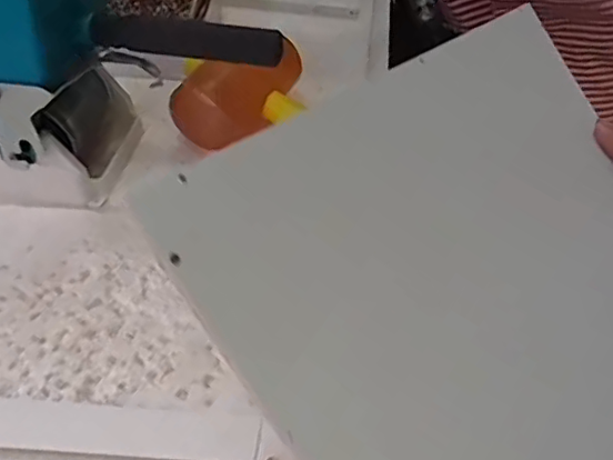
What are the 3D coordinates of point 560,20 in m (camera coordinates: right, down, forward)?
(0.300, -0.248, 0.716)

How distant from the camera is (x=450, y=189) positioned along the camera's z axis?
17.92 inches

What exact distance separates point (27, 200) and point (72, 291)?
98 millimetres

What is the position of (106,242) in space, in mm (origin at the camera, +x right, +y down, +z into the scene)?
(-142, 8, 472)

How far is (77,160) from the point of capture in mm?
482

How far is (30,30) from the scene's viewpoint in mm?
405

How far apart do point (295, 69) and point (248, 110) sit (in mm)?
63

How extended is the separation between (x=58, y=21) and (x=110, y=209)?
0.471 ft

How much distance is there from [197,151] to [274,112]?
0.239ft

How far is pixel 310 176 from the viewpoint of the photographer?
478 mm

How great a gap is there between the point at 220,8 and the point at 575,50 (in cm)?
43.3

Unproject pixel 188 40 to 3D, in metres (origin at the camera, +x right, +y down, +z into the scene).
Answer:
(-0.080, -0.129, 0.437)

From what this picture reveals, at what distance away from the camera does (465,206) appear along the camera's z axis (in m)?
0.46

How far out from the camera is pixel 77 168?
1.584ft

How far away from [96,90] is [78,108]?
1.32 inches

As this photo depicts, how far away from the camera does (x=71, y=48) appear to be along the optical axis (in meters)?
0.44

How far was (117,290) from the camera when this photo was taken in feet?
1.44

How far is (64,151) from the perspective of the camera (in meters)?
0.47
